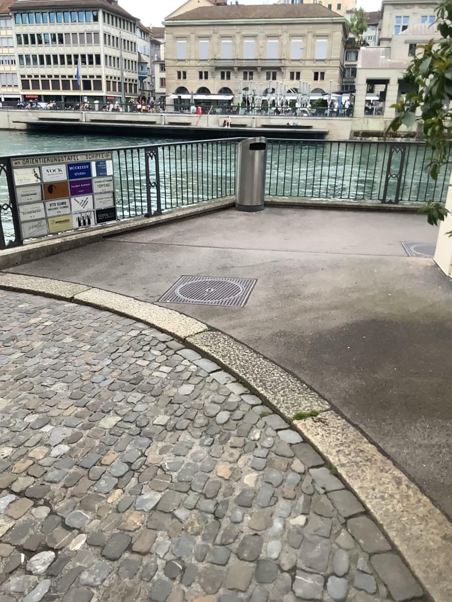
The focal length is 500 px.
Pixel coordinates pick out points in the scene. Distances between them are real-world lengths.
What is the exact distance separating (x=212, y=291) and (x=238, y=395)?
5.86 feet

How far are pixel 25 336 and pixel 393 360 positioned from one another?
108 inches

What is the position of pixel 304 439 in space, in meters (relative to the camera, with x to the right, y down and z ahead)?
(0.41, 0.76, 2.60)

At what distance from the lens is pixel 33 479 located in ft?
7.56

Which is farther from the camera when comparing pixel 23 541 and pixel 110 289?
pixel 110 289

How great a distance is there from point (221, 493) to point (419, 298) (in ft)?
9.67

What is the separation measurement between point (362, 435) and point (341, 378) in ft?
1.93

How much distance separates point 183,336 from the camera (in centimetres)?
391

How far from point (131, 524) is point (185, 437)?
2.11 feet

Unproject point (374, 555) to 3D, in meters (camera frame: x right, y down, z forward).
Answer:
(0.57, 0.99, 1.90)

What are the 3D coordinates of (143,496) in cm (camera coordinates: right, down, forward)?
(-36, 90, 221)

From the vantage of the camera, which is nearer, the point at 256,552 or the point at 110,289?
the point at 256,552

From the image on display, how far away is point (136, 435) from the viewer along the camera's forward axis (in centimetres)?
266

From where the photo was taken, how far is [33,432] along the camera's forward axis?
2.66 meters

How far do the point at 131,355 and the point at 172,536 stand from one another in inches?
69.7

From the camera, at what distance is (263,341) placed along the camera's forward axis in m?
3.73

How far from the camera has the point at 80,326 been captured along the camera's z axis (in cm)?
412

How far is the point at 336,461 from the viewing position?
2432mm

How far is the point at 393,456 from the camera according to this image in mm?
2453

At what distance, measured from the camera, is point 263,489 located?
7.38 ft
